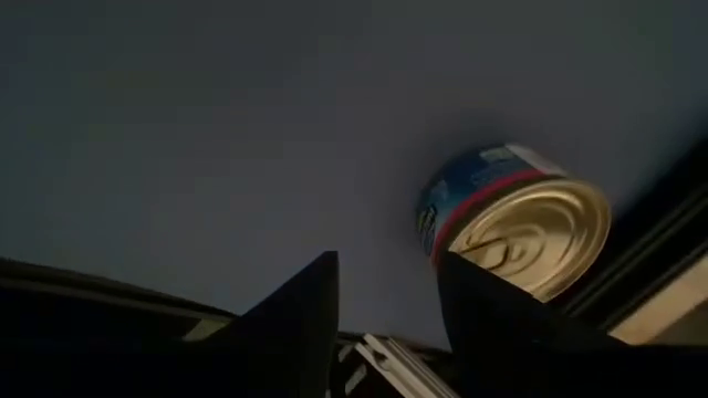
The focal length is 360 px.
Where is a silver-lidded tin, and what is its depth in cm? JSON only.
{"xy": [507, 213], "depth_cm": 14.7}
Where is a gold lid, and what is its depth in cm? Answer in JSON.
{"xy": [534, 237], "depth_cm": 15.8}
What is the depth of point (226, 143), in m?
0.151
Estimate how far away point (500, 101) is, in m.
0.162
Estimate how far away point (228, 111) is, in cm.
14.3
